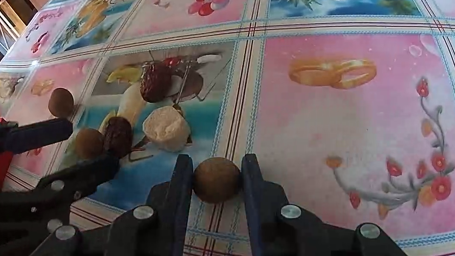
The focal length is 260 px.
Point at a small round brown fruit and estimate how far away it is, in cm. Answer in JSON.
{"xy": [217, 180], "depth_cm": 10.6}
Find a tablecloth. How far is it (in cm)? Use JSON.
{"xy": [348, 113], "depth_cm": 12.5}
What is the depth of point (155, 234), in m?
0.069
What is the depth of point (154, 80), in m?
0.169
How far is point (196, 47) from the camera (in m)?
0.194
